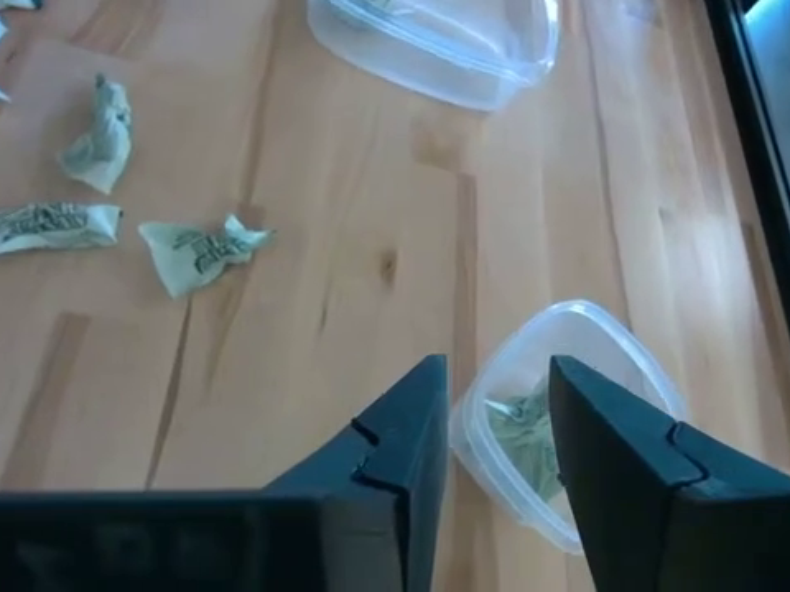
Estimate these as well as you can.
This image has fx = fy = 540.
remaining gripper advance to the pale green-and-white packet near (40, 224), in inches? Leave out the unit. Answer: 4.1
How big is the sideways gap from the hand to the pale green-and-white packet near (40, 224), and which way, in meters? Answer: 0.172 left
